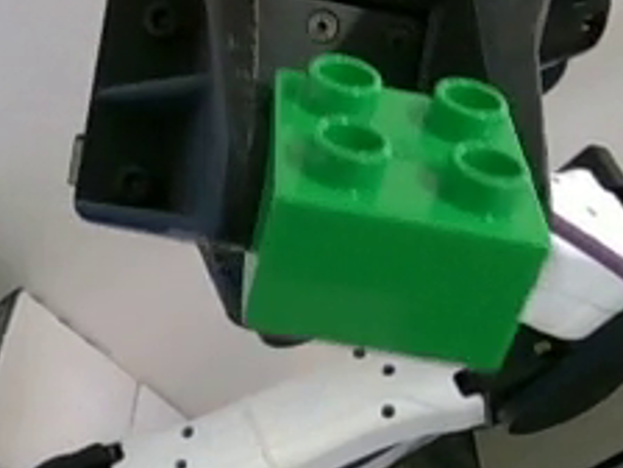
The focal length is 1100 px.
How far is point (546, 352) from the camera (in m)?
0.52
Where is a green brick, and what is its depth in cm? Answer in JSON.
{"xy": [396, 207], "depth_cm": 12.2}
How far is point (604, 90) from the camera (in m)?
0.72
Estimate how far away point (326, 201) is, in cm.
12.1
